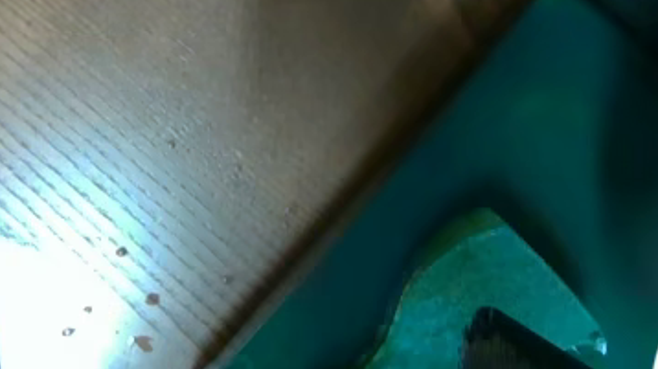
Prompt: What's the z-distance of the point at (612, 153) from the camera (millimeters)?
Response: Looks like 281 mm.

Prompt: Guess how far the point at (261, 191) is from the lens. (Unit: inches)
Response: 10.1 in or so.

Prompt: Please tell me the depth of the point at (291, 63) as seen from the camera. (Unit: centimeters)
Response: The camera is 25.1 cm from the point at (291, 63).

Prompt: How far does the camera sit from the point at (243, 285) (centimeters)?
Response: It's 26.3 cm away.

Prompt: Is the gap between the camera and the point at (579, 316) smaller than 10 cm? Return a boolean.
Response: false

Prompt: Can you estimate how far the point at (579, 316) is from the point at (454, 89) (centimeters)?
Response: Somewhere around 10.4 cm.

